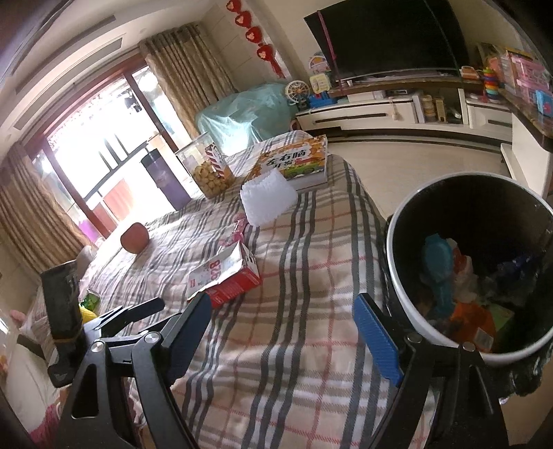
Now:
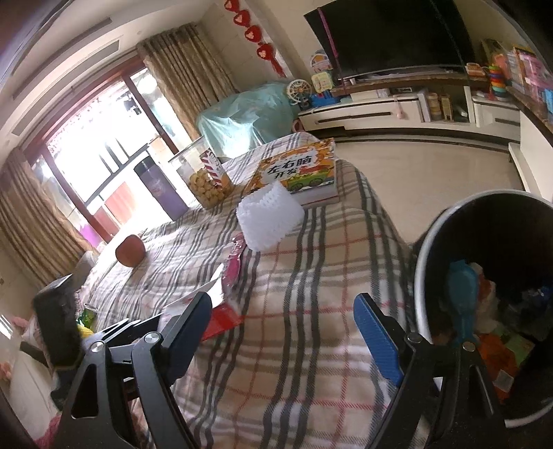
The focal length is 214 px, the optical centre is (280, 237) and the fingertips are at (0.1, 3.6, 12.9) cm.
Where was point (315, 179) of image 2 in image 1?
[308, 168]
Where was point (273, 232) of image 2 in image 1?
[270, 210]
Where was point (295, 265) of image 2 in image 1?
[289, 236]
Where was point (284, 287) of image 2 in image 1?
[280, 252]
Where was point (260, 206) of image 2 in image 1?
[260, 187]
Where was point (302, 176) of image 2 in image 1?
[297, 166]
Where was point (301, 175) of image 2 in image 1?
[296, 165]
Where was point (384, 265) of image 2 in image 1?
[362, 231]
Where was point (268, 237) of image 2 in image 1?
[267, 214]
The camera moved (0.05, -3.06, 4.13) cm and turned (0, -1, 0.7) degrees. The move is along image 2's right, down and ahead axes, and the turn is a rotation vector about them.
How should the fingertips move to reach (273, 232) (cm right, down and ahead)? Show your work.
In image 1: (270, 210)
Lens distortion: small
Corrected for the turn = (270, 210) rotated by (0, 1, -0.7) degrees = (273, 210)
Shift in y = 210 - 232 = -22 px
Pixels from centre = 210 - 237 = -27 px
Depth = (focal length · move down - pixels from centre · move ahead) / shift = (214 · (-3.06) - (-27) · 4.13) / (-22) = (-654.84 - (-111.51)) / (-22) = -543.33 / (-22) = 24.7 cm
Right of the camera = (x - centre x) · depth / focal length = (273 - 280) · 24.7 / 214 = -0.8 cm
Down from the camera = (y - centre y) · depth / focal length = (232 - 237) · 24.7 / 214 = -0.6 cm
From the fingertips = (right, down, depth) - fingertips = (-0.8, -0.6, 24.7) - (0.1, 3.6, 12.9) = (-0.9, -4.2, 11.8) cm
Between the fingers? no
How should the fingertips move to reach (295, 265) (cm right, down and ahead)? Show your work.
In image 1: (289, 236)
Lens distortion: small
Corrected for the turn = (289, 236) rotated by (0, 1, -0.7) degrees = (293, 236)
Shift in y = 236 - 265 = -29 px
Pixels from centre = 236 - 237 = -1 px
Depth = (focal length · move down - pixels from centre · move ahead) / shift = (214 · (-3.06) - (-1) · 4.13) / (-29) = (-654.84 - (-4.13)) / (-29) = -650.71 / (-29) = 22.4 cm
Right of the camera = (x - centre x) · depth / focal length = (295 - 280) · 22.4 / 214 = 1.6 cm
Down from the camera = (y - centre y) · depth / focal length = (265 - 237) · 22.4 / 214 = 2.9 cm
From the fingertips = (right, down, depth) - fingertips = (1.6, 2.9, 22.4) - (0.1, 3.6, 12.9) = (1.5, -0.7, 9.5) cm
Between the fingers? no
